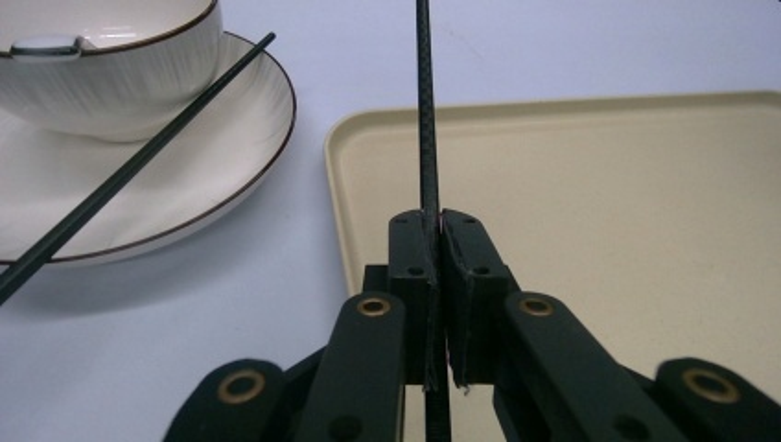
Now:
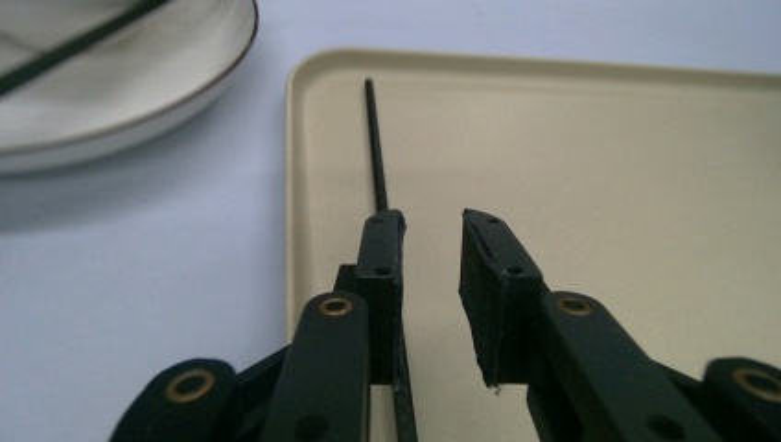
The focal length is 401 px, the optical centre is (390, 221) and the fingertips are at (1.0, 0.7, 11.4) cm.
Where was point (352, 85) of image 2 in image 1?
[379, 141]
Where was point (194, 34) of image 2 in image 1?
[234, 107]
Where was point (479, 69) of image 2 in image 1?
[486, 114]
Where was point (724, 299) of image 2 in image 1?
[722, 308]
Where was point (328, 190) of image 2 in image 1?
[371, 232]
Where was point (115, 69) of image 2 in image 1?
[178, 152]
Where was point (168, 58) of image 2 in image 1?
[219, 136]
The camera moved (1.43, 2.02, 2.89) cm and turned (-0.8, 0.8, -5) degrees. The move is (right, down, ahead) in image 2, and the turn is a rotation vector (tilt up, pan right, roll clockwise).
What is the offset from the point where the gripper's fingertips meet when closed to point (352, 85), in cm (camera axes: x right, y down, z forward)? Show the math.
Same point in image 1: (379, 141)
Lens distortion: small
Corrected for the turn = (379, 141) rotated by (0.8, -0.8, 5) degrees = (381, 134)
Disparity in y = 134 − 85 = 49 px
Pixels from centre = 134 − 221 = -87 px
Depth = (focal length × move down − pixels from centre × move ahead) ÷ disparity = (401 × 2.02 − (-87) × 2.89) ÷ 49 = (810.02 − (-251.43)) ÷ 49 = 1061.45 ÷ 49 = 21.7 cm
Right of the camera = (x − centre x) × depth ÷ focal length = (352 − 390) × 21.7 ÷ 401 = -2.1 cm
Down from the camera = (y − centre y) × depth ÷ focal length = (85 − 221) × 21.7 ÷ 401 = -7.4 cm
Offset = (right, down, depth) − fingertips = (-2.1, -7.4, 21.7) − (1.0, 0.7, 11.4) = (-3.1, -8.1, 10.3) cm
Would the fingertips close on that exact spot? no
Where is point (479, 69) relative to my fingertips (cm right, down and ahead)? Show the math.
Same point in image 1: (486, 114)
Lens distortion: small
Corrected for the turn = (486, 114) rotated by (0.8, -0.8, 5) degrees = (490, 117)
Disparity in y = 117 − 69 = 48 px
Pixels from centre = 117 − 221 = -104 px
Depth = (focal length × move down − pixels from centre × move ahead) ÷ disparity = (401 × 2.02 − (-104) × 2.89) ÷ 48 = (810.02 − (-300.56)) ÷ 48 = 1110.58 ÷ 48 = 23.1 cm
Right of the camera = (x − centre x) × depth ÷ focal length = (479 − 390) × 23.1 ÷ 401 = 5.1 cm
Down from the camera = (y − centre y) × depth ÷ focal length = (69 − 221) × 23.1 ÷ 401 = -8.8 cm
Offset = (right, down, depth) − fingertips = (5.1, -8.8, 23.1) − (1.0, 0.7, 11.4) = (4.1, -9.5, 11.7) cm
Would the fingertips close on that exact spot? no
